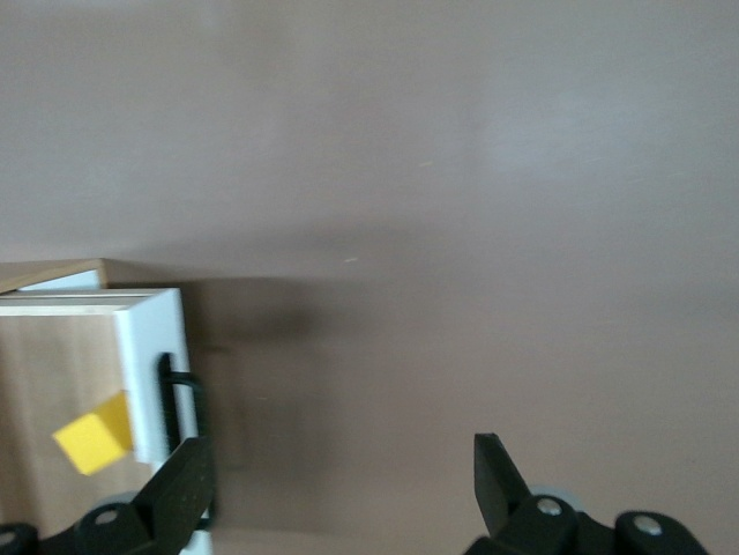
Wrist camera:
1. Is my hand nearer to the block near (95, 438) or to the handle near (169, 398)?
the handle
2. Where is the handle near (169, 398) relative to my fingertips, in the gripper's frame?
left by 18.1 cm; down by 8.4 cm; forward by 25.4 cm
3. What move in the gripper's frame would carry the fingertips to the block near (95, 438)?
left by 25.3 cm; down by 12.3 cm; forward by 25.2 cm
